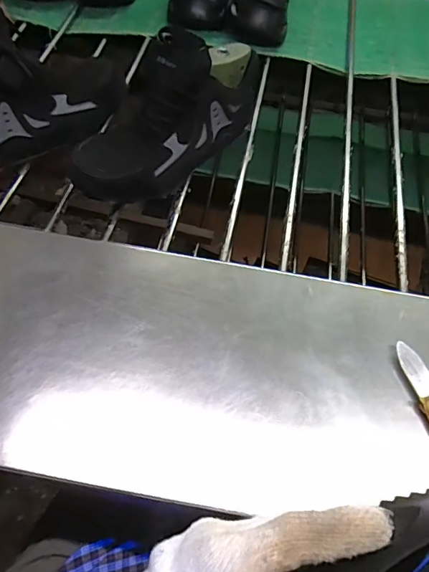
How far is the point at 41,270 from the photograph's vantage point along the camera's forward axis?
0.453 metres

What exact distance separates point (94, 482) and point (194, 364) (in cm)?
12.7

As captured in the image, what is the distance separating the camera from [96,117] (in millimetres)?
607

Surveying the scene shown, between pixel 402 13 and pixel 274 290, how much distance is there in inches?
27.78

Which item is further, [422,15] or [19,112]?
[422,15]

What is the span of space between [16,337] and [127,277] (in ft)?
0.390

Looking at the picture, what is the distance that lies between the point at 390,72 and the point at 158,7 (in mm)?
429

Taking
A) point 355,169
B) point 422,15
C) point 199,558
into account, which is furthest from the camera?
point 355,169

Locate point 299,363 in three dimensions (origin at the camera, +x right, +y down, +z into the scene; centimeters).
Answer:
(8.0, 7.3, 41.2)

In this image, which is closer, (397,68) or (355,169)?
(397,68)

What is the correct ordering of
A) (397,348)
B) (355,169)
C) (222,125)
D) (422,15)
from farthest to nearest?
(355,169), (422,15), (222,125), (397,348)

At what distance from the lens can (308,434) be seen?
1.234ft

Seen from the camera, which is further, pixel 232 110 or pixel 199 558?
pixel 232 110

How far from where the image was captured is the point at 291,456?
14.36 inches

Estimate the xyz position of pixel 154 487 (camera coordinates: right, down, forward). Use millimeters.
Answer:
(-48, 163, 353)

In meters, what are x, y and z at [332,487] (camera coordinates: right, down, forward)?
(0.094, 0.161, 0.350)

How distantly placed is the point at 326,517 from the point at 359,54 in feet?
2.490

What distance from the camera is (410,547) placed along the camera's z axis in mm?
226

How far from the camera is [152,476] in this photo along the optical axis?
35.8 cm

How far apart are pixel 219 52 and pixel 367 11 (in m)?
0.471

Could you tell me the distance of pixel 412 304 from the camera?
1.501 feet

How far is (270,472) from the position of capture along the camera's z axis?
359 millimetres

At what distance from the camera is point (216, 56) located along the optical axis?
1.745 feet
